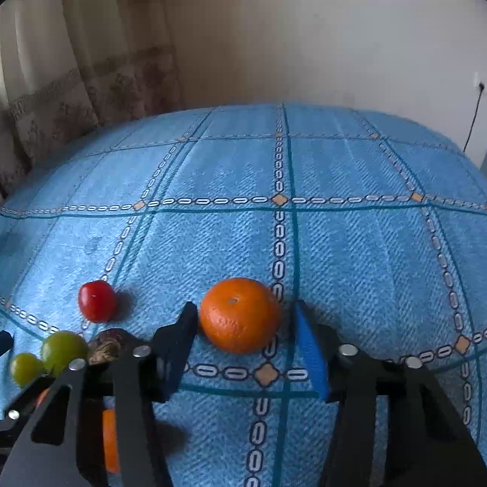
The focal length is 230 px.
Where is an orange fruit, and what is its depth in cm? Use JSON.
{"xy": [239, 311], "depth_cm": 10.0}
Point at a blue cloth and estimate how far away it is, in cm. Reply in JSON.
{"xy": [362, 215], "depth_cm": 16.2}
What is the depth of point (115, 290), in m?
0.145
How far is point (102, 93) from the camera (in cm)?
46.8
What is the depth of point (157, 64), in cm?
70.0
